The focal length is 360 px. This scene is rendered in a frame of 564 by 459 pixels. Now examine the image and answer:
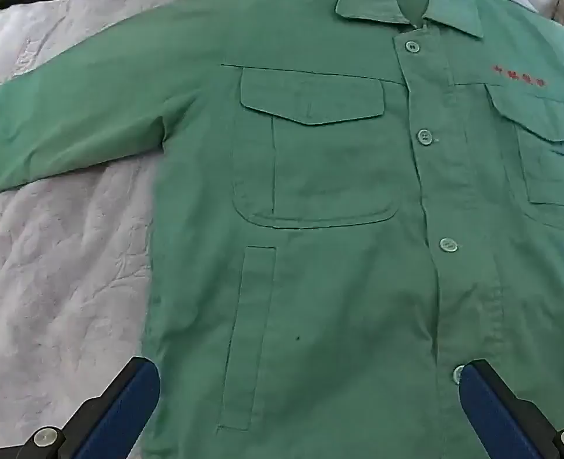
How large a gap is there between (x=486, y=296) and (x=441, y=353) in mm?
56

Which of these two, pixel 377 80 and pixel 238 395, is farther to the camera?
pixel 377 80

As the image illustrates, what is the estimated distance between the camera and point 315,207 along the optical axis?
0.255 meters

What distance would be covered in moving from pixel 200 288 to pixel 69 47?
1.237ft

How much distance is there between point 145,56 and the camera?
323mm

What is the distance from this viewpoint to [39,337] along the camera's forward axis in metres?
0.262

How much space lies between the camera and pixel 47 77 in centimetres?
34.0

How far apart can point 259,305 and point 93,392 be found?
0.536ft

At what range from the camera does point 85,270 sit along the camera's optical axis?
0.911ft

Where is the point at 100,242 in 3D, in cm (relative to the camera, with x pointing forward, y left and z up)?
(28.5, 15.8, -1.0)

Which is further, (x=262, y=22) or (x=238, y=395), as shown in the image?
(x=262, y=22)

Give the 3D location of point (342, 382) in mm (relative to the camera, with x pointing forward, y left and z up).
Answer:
(210, -37, -96)

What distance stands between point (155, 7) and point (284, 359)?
16.00 inches

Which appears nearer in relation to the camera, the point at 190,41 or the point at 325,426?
the point at 325,426

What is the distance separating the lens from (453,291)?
231 millimetres

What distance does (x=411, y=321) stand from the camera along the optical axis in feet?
0.743

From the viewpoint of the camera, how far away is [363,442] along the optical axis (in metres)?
0.193

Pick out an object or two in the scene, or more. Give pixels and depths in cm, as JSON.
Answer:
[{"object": "bed", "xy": [30, 279], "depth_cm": 27.9}, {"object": "green jacket", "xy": [351, 267], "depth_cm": 23.9}]
